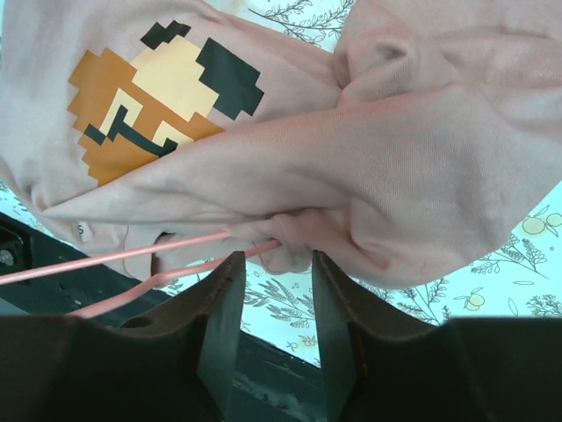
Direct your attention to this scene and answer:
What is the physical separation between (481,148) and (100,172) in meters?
0.202

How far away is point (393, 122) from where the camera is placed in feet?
0.471

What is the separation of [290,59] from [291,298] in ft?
0.592

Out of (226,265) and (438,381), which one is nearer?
(438,381)

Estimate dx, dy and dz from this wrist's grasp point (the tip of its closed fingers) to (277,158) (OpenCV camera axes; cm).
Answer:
(-0.1, -4.5, 0.9)

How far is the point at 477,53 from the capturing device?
0.183 metres

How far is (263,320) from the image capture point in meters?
0.296

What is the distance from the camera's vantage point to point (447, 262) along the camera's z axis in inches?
6.57

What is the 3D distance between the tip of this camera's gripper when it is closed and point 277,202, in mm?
37

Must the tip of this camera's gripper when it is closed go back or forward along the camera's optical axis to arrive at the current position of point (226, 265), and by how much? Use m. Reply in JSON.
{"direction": "back", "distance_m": 0.029}

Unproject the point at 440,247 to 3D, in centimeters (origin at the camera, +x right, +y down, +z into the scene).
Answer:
(7.3, 1.5, 15.9)

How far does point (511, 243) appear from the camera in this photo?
0.694 feet

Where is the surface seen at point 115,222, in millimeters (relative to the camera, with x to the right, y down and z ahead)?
(-108, 5, 223)

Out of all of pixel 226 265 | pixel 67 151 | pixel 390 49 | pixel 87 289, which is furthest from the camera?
pixel 87 289

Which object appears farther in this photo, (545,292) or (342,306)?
(545,292)

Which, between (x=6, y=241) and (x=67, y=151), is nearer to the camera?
(x=67, y=151)

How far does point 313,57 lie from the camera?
0.192 m

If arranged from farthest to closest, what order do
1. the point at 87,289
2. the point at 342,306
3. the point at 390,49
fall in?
the point at 87,289 > the point at 390,49 > the point at 342,306

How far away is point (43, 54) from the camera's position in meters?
0.204

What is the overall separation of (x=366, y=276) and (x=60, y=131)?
195 mm

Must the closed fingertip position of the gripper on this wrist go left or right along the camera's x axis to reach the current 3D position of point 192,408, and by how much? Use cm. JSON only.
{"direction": "left", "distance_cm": 1.7}

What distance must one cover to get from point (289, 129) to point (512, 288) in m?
0.181

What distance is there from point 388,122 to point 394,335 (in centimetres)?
10.4

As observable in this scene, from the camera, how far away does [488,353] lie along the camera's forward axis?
32 mm

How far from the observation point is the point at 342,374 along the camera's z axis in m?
0.078

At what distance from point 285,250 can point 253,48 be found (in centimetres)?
10.4

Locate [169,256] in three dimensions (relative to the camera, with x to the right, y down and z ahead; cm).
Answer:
(-9.6, 3.6, 29.7)
